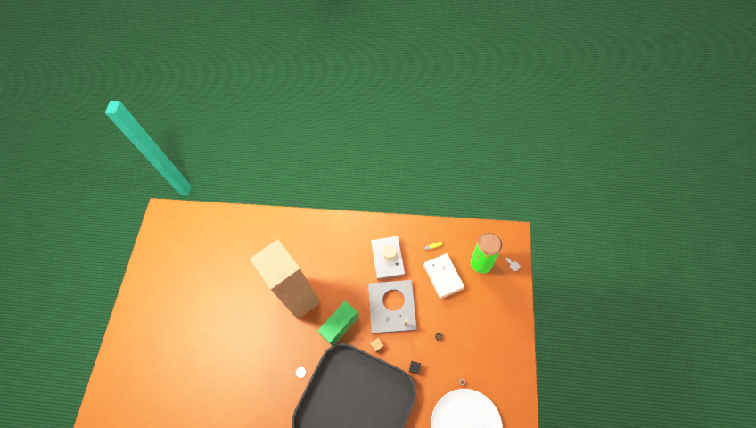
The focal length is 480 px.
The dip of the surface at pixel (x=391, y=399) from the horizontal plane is 0 degrees.
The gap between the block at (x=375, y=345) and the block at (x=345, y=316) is 6.4 cm.
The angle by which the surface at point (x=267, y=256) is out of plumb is 90 degrees.
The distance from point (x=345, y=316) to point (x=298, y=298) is 12.1 cm.
